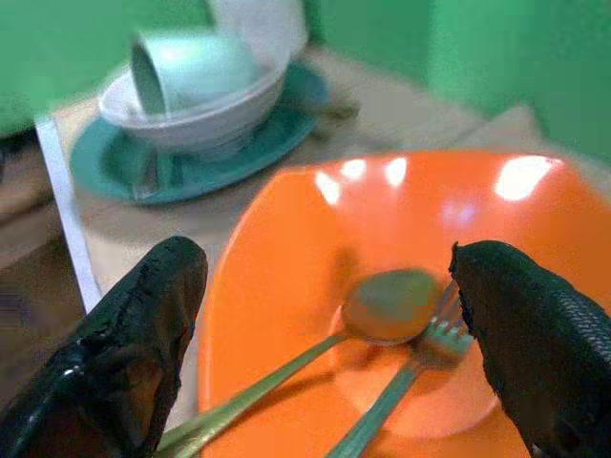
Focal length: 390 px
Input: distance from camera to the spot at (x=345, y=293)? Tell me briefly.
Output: The distance from the camera to the spot at (x=345, y=293) is 20.7 cm.
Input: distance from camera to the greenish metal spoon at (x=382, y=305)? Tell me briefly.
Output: The distance from the camera to the greenish metal spoon at (x=382, y=305) is 19.2 cm.
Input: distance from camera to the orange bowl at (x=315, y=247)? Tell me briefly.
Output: The distance from the camera to the orange bowl at (x=315, y=247) is 20.8 cm.
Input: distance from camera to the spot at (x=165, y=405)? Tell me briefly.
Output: The distance from the camera to the spot at (x=165, y=405) is 7.4 cm.
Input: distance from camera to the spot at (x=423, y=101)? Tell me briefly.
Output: The distance from the camera to the spot at (x=423, y=101) is 33.6 cm.
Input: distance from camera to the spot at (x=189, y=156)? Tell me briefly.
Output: The distance from the camera to the spot at (x=189, y=156) is 29.6 cm.
